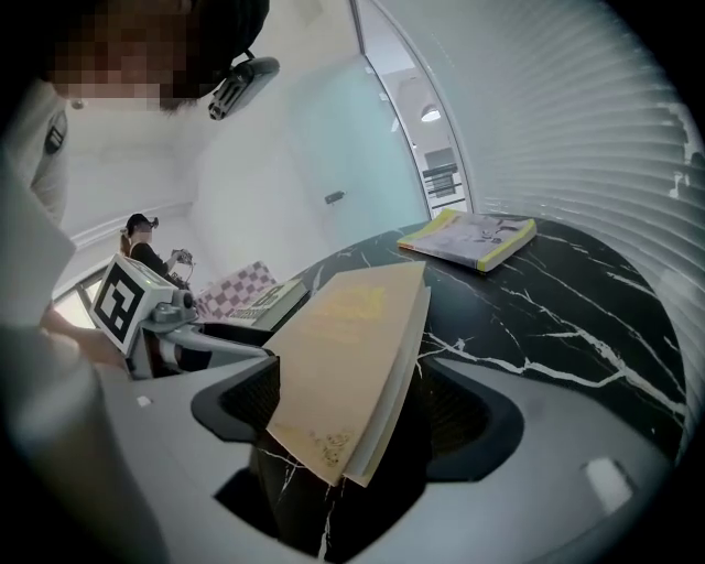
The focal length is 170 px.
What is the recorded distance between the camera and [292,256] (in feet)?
6.01

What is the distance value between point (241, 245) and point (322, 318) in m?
2.24

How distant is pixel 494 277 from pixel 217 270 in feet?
9.71

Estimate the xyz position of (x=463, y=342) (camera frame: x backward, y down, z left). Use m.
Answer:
(-0.130, 0.058, -0.101)

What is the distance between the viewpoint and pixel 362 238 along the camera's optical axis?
161.9cm

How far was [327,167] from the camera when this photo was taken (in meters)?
1.37

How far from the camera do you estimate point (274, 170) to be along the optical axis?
1.44 m

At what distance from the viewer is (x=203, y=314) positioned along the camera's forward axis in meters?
0.92

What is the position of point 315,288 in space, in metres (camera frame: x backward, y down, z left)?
(-0.397, 0.024, 0.090)

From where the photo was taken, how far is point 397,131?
1.17 m

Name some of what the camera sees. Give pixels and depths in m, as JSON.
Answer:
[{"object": "checkered cloth", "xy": [237, 285], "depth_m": 1.122}]

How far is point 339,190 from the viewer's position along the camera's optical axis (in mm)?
1447

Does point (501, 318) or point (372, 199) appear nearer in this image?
point (501, 318)

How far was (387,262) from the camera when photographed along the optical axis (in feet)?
1.19

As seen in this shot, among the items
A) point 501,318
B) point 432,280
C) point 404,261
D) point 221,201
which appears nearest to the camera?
point 501,318

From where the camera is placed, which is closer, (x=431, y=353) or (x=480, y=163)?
(x=431, y=353)

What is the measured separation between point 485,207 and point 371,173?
1.13 metres

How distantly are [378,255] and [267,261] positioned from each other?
187.1cm
